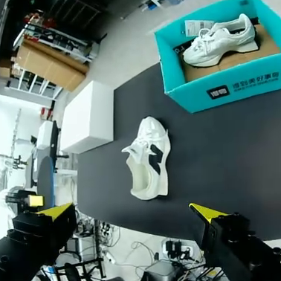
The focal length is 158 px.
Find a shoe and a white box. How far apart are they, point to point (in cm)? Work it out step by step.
Shoe: at (148, 157), depth ~ 48.7 cm
White box: at (88, 117), depth ~ 68.9 cm
Gap across the image ~ 30.3 cm
Depth gap = 68.9 - 48.7 = 20.2 cm
Distance = sqrt(gap across the image**2 + depth gap**2) = sqrt(30.3**2 + 20.2**2) = 36.4 cm
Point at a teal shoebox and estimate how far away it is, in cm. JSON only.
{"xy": [235, 87], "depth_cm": 31.3}
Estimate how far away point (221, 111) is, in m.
0.413
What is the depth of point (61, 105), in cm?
404.4
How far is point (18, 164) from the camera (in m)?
1.464
